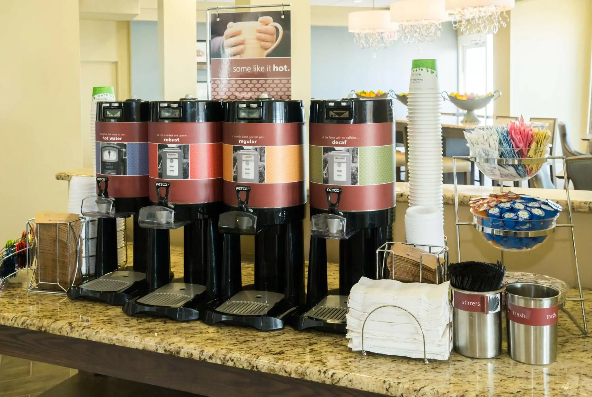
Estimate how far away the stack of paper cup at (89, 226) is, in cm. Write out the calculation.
Opposite edges: (81, 176), (82, 274)
True size ~ 28.3 cm
Apparent size = sqrt((82 - 81)**2 + (274 - 176)**2) = 98 px
Focal length ~ 600 px
Depth = focal length * true size / apparent size = 600 * 28.3 / 98 = 173.3 cm
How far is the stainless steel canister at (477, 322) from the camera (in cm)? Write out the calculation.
Opposite edges: (477, 292), (477, 358)
True size ~ 12.8 cm
Apparent size = 358 - 292 = 66 px
Depth = focal length * true size / apparent size = 600 * 12.8 / 66 = 116.4 cm
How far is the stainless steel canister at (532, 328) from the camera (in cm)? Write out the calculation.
Opposite edges: (533, 283), (533, 364)
True size ~ 15.3 cm
Apparent size = 364 - 283 = 81 px
Depth = focal length * true size / apparent size = 600 * 15.3 / 81 = 113.3 cm
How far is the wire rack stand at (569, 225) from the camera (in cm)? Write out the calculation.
Opposite edges: (452, 157), (585, 333)
True size ~ 48.3 cm
Apparent size = sqrt((585 - 452)**2 + (333 - 157)**2) = 221 px
Depth = focal length * true size / apparent size = 600 * 48.3 / 221 = 131.1 cm
